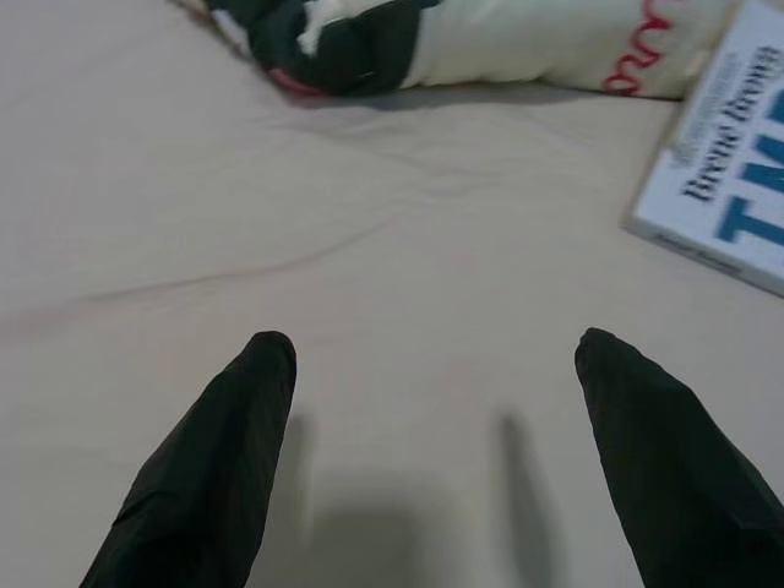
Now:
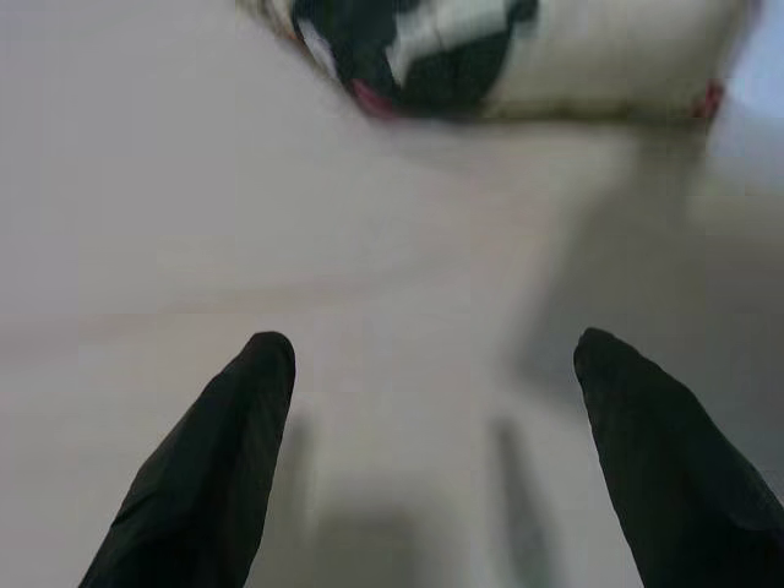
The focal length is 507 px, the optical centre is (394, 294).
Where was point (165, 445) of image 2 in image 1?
on the gripper
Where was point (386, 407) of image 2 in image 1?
hidden
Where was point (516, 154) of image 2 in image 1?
[434, 123]
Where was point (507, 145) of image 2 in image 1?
[426, 114]
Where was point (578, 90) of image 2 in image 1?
[492, 55]
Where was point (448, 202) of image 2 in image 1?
[367, 174]
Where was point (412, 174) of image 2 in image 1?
[331, 149]
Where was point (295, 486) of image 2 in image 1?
hidden
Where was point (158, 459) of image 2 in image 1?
on the gripper
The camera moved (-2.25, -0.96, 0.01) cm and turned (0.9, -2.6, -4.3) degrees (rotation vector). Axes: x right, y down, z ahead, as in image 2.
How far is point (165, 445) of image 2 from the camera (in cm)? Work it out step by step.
In image 1: it moves with the camera, so can't triangulate
Estimated depth ≈ 7.0 cm
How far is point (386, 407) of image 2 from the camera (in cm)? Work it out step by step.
In image 1: hidden, so can't triangulate
Estimated depth ≈ 17.2 cm
